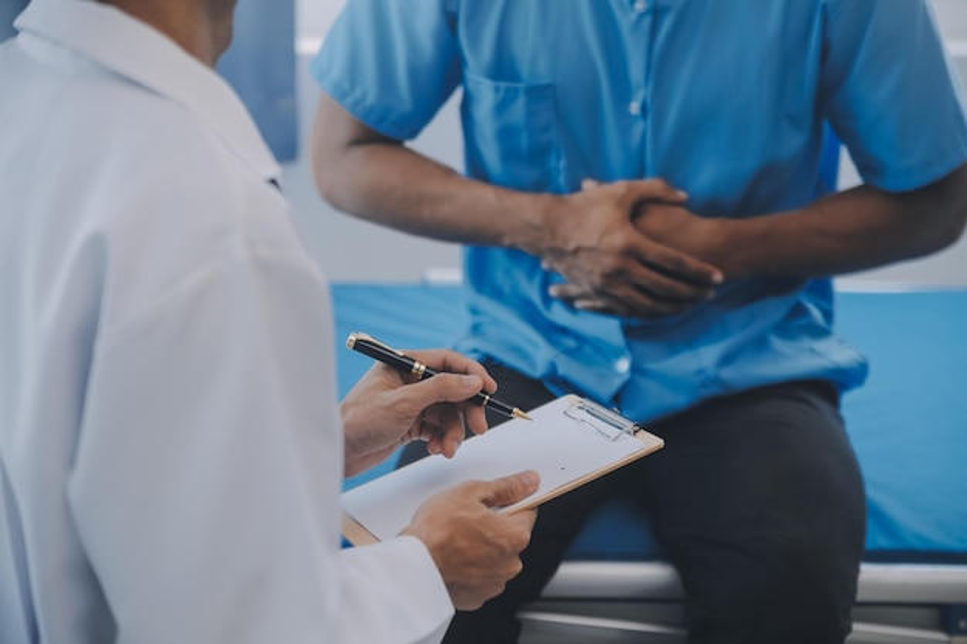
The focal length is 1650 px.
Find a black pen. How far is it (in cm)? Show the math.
Pixel: (419, 369)
Edges: (348, 337), (530, 419)
Size in pixels = sqrt((530 - 348)^2 + (419 - 337)^2) = 200 px
Physical size ≈ 13.7 cm
Depth = focal length * physical size / size in pixels = 1650 * 13.7 / 200 = 113.0 cm
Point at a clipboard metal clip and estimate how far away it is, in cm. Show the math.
Pixel: (601, 420)
Edges: (567, 406), (634, 433)
Size in pixels = sqrt((634 - 567)^2 + (433 - 406)^2) = 72 px
Physical size ≈ 5.1 cm
Depth = focal length * physical size / size in pixels = 1650 * 5.1 / 72 = 116.9 cm
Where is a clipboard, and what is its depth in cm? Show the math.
Pixel: (499, 454)
Edges: (345, 513), (641, 427)
Size in pixels = sqrt((641 - 345)^2 + (513 - 427)^2) = 308 px
Physical size ≈ 21.6 cm
Depth = focal length * physical size / size in pixels = 1650 * 21.6 / 308 = 115.7 cm
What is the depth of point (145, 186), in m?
0.794
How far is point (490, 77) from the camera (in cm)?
132.6
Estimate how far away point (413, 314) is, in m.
1.665
